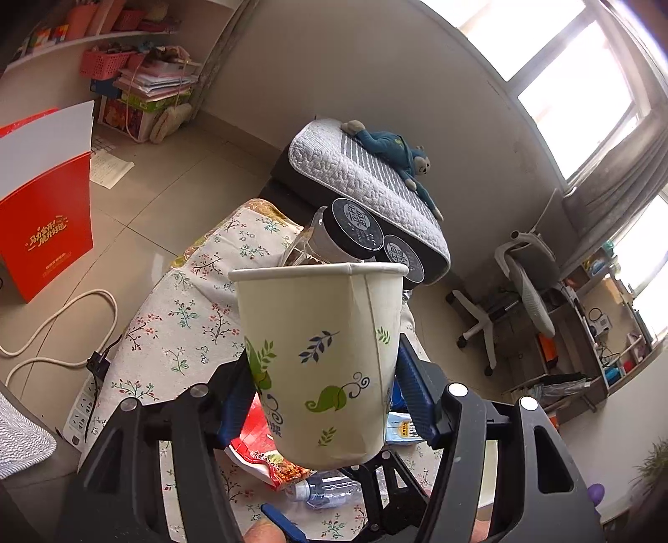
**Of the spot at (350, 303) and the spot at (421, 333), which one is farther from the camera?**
The spot at (421, 333) is farther.

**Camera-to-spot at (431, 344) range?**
The depth is 1.070 m.

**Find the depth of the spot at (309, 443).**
Roughly 0.079 m.

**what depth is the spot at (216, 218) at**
0.766 m, roughly.

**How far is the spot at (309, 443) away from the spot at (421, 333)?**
The distance is about 1.091 m.

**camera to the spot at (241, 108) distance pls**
I'd estimate 0.960 m.

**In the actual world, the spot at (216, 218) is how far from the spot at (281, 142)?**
About 0.565 m, straight-line.

